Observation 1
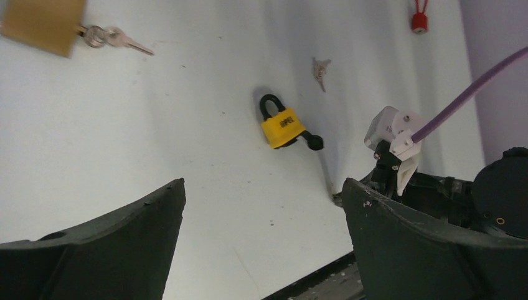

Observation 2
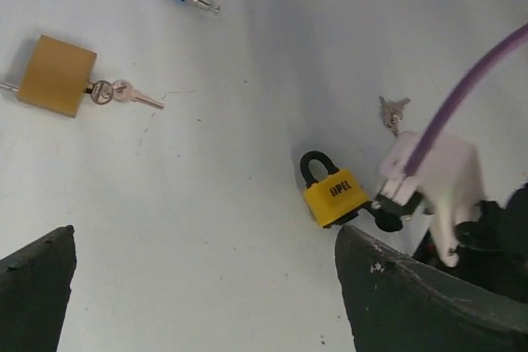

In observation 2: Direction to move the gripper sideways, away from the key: right.
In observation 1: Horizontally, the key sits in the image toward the left.
